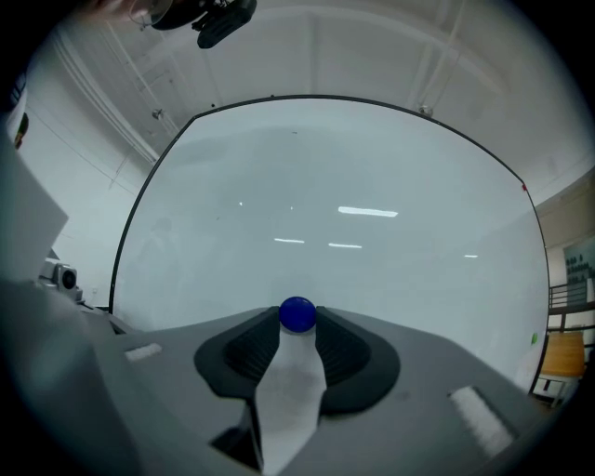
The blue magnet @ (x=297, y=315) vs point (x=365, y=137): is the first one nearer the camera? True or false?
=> true
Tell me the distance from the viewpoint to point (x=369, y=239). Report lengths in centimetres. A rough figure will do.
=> 13 cm
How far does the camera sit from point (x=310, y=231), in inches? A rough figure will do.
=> 6 in
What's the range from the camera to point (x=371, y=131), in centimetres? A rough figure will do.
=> 19 cm
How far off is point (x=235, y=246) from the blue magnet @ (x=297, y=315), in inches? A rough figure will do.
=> 4 in
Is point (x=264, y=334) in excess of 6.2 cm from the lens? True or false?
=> true
